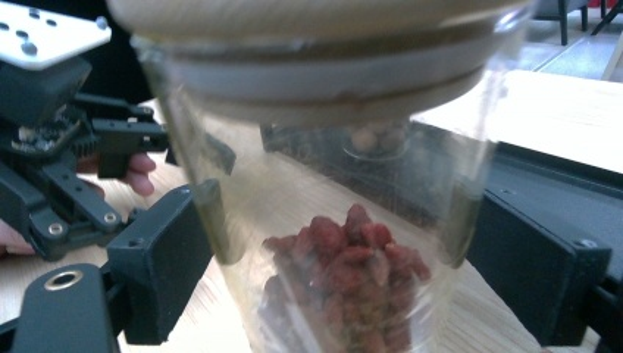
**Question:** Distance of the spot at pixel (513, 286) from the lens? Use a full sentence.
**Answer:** The camera's distance to the spot at pixel (513, 286) comes out to 0.078 m.

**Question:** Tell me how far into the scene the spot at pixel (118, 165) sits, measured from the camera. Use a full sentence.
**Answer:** Seen from the camera, the spot at pixel (118, 165) lies at a depth of 0.236 m.

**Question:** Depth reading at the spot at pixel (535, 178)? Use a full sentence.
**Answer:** The spot at pixel (535, 178) lies at roughly 0.230 m from the camera.

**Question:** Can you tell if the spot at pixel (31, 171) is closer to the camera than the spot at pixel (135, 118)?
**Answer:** Yes.

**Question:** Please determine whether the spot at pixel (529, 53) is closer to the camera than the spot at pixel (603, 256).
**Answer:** No.

